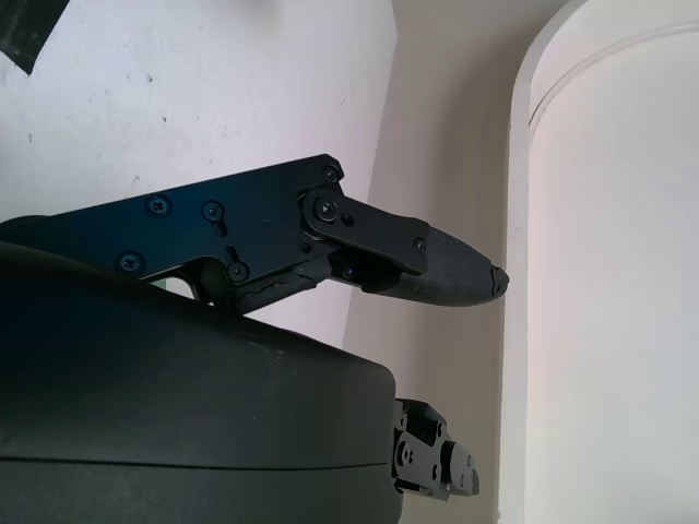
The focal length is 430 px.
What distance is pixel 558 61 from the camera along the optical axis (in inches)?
40.26

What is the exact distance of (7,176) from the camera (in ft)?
0.639

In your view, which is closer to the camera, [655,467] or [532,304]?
[655,467]

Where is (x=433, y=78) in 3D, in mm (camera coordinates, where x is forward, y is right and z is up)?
(1032, 179, 447)

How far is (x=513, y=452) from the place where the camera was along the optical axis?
0.644 m

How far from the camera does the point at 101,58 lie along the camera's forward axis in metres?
0.238

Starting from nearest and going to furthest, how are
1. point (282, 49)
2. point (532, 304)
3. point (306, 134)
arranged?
1. point (282, 49)
2. point (306, 134)
3. point (532, 304)

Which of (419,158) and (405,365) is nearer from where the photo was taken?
(405,365)

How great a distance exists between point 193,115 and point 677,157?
1.010 meters

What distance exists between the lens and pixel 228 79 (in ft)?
1.178

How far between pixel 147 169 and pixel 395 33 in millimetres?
900

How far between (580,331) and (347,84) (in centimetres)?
62.6

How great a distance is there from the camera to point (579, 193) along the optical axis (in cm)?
94.2

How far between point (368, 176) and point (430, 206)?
0.198m

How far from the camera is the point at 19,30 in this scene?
0.642ft

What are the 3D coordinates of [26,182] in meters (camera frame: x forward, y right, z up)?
(0.203, -0.159, 0.038)

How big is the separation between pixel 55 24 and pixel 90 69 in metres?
0.024

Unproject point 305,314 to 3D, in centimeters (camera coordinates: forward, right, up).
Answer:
(55.9, -6.9, -6.7)

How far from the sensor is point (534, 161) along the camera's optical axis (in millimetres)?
1003

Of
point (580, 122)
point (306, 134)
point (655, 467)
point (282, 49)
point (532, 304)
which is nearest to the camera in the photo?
point (282, 49)

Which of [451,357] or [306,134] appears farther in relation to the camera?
[451,357]

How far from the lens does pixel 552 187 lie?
0.964 m

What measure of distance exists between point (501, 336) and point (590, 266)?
30.5 cm
